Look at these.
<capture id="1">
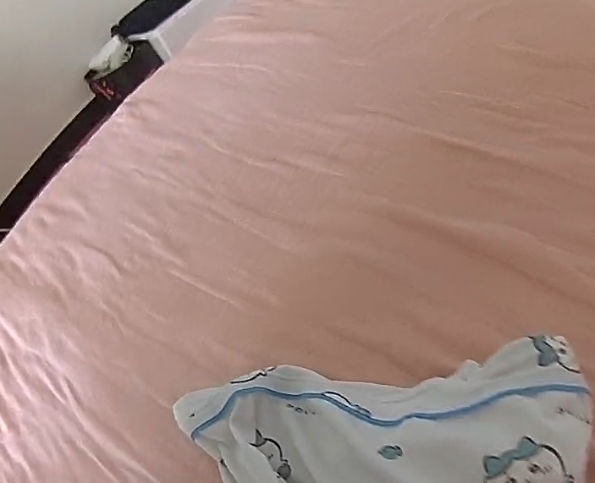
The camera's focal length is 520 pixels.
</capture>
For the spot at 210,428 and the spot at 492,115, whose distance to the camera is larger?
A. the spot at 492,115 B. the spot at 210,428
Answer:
A. the spot at 492,115
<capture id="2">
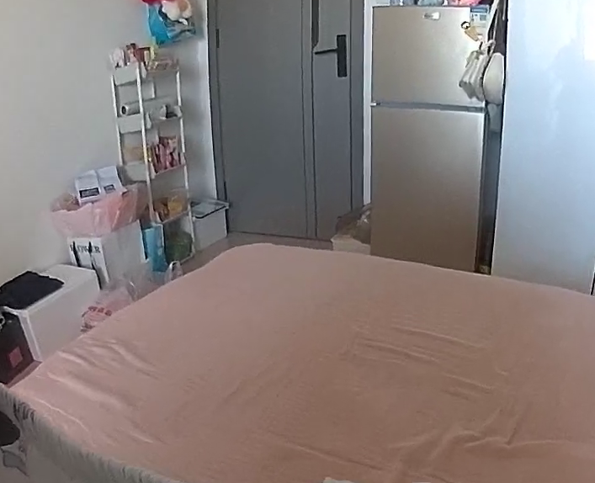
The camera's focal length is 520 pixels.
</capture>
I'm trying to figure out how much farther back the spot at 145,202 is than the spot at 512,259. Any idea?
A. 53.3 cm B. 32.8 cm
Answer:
A. 53.3 cm
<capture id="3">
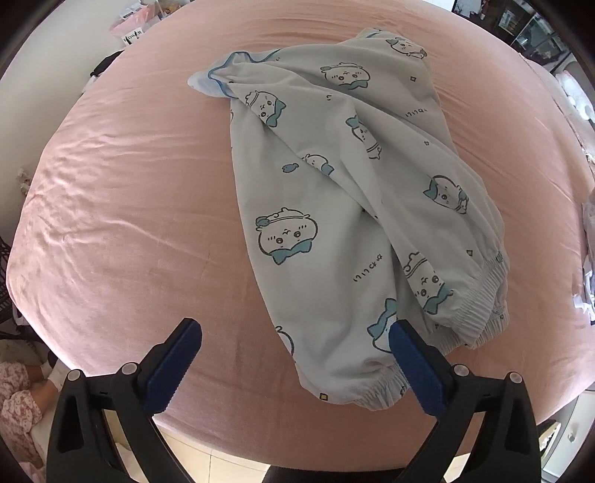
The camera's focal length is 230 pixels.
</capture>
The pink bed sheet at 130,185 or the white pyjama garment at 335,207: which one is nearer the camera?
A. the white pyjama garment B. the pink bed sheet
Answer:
A. the white pyjama garment
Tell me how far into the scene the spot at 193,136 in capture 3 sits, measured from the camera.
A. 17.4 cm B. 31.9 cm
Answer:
A. 17.4 cm
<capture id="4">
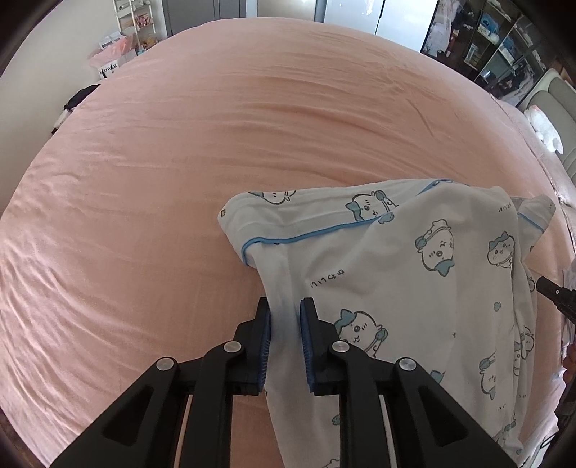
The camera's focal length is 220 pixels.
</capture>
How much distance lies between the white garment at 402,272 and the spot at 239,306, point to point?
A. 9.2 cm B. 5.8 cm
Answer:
A. 9.2 cm
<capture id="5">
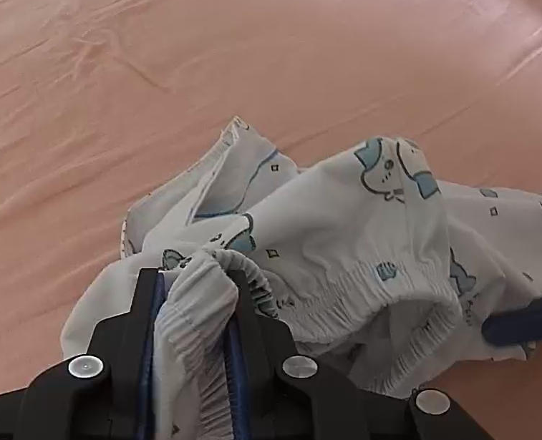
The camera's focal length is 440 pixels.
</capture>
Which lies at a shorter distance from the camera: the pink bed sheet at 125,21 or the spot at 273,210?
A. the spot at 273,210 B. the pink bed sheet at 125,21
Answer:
A. the spot at 273,210
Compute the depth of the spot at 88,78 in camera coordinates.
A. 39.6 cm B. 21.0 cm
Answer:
A. 39.6 cm
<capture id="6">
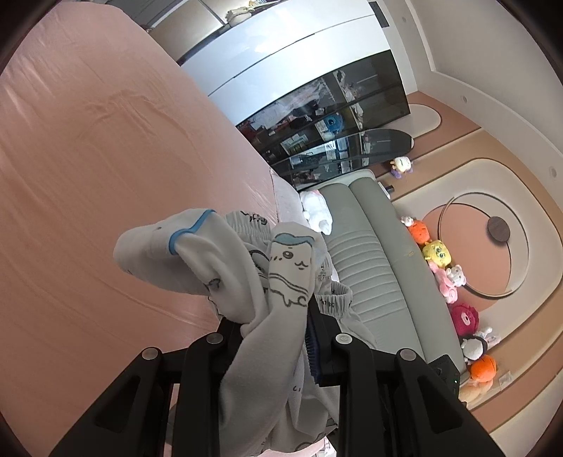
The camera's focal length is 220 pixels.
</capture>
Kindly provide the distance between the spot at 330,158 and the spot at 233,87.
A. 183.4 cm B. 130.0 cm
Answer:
B. 130.0 cm
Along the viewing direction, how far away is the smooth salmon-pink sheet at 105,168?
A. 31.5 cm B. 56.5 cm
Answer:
A. 31.5 cm
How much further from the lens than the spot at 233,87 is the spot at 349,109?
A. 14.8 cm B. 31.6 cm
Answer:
B. 31.6 cm
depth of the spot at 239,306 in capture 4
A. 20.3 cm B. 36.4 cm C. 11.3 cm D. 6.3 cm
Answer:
C. 11.3 cm
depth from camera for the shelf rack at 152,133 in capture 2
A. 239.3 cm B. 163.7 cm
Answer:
A. 239.3 cm
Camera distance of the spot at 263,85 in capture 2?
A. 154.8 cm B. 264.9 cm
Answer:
B. 264.9 cm
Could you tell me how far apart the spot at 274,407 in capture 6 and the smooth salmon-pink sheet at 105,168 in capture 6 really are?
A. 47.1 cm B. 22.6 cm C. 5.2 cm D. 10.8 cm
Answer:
A. 47.1 cm
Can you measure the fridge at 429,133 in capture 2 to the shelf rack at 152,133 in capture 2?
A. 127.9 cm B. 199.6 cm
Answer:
A. 127.9 cm
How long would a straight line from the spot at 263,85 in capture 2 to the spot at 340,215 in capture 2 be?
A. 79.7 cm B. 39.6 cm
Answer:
A. 79.7 cm
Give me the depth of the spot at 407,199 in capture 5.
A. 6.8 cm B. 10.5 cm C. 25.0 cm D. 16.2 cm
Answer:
D. 16.2 cm
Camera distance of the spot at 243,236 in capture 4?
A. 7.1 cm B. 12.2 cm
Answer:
B. 12.2 cm
